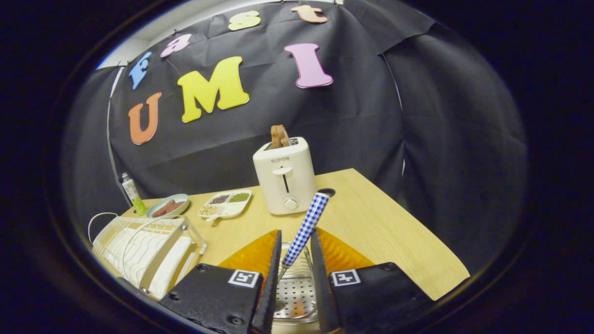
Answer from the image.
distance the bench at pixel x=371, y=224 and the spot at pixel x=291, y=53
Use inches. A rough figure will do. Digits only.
30

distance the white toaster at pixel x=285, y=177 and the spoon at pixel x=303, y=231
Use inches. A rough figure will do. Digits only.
7

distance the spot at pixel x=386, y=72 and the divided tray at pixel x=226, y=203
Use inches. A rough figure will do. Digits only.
37

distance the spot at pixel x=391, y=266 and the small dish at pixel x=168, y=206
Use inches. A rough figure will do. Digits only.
27

